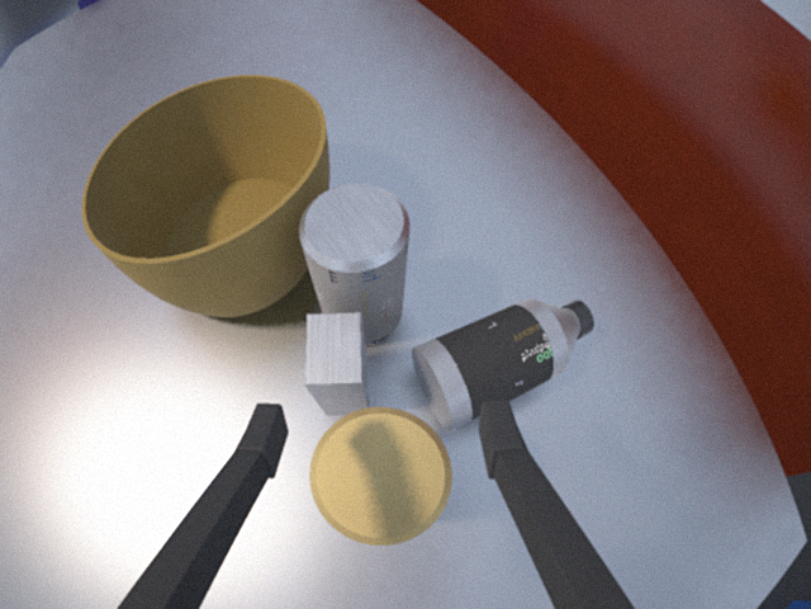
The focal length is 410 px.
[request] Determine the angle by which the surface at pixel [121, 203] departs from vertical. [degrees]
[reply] 6 degrees
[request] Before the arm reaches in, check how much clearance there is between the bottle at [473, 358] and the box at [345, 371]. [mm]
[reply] 33 mm
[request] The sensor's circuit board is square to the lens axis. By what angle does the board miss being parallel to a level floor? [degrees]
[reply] 27 degrees
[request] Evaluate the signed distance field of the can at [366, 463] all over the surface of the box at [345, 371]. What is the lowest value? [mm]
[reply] 20 mm
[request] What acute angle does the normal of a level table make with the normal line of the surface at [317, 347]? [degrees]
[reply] 0 degrees
